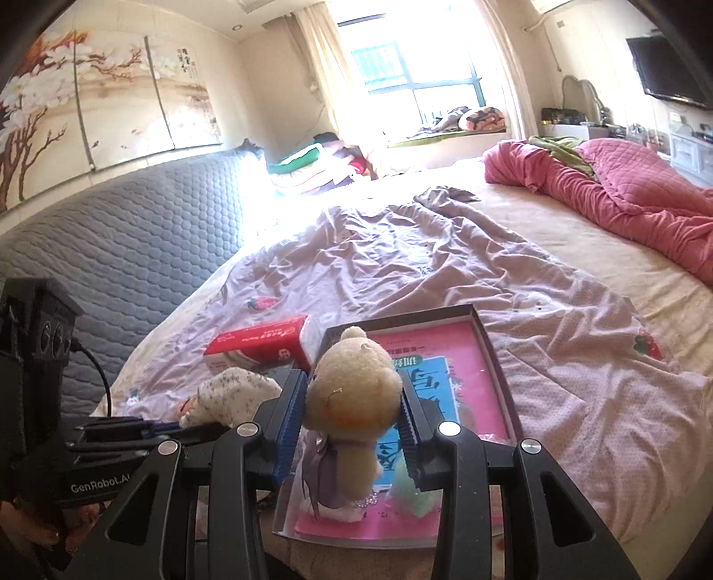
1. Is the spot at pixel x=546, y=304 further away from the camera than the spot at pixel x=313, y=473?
Yes
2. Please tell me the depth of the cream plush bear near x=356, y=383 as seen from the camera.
10 cm
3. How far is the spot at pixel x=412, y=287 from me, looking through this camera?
48 cm
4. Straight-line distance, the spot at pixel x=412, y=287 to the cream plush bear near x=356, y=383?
40 cm
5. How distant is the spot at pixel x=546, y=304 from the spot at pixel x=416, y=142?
280 cm
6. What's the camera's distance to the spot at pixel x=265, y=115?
232 cm
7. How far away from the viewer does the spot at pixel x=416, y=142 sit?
251 cm
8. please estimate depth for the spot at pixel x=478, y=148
239 cm
